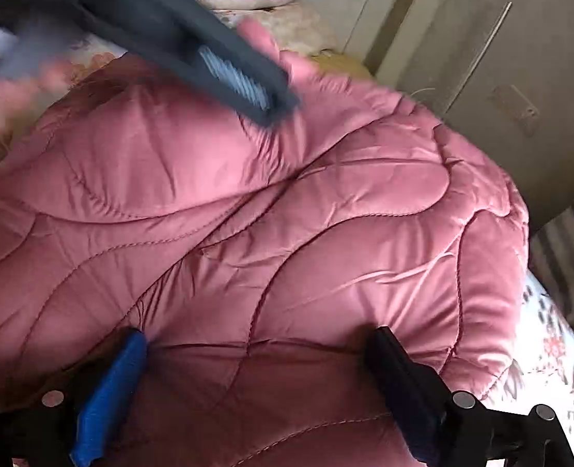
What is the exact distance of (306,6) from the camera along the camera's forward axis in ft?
2.839

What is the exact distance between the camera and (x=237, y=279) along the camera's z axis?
0.111m

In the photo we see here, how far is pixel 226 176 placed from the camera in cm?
12.1

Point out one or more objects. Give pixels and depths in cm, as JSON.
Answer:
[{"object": "jacket", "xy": [253, 221], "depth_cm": 12.3}]

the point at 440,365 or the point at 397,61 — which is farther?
the point at 397,61

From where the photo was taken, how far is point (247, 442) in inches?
3.12

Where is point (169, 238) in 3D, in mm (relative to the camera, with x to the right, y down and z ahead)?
(-43, 2, 112)

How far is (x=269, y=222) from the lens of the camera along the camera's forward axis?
121 mm

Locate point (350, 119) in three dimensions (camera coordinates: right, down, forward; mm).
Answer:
(34, -59, 157)

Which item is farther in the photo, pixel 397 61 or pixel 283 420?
pixel 397 61

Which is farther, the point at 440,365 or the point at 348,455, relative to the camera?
the point at 440,365

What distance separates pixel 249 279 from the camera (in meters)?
0.112

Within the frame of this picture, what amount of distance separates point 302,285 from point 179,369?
5.2 centimetres

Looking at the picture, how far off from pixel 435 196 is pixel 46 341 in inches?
6.77

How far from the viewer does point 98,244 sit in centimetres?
10.2

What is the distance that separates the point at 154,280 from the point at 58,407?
2.31 inches

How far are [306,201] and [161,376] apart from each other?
84 millimetres

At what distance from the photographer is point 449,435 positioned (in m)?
0.063
